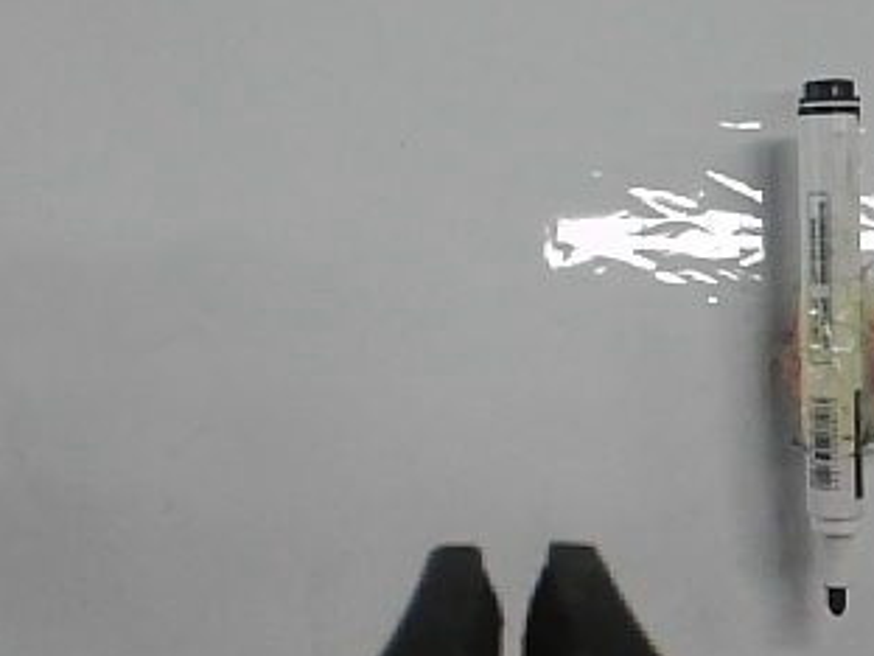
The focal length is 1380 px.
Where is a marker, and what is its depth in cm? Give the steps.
Position in the image: (833, 363)
Endpoints: (826, 79), (837, 612)
Size in pixels = √((837 - 826)² + (612 - 79)²) = 533 px
Physical size ≈ 13.5 cm
Distance = focal length · physical size / size in pixels = 1380 · 13.5 / 533 = 35.0 cm
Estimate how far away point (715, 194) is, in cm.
37.4
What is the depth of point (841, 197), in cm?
34.4
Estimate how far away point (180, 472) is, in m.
0.37
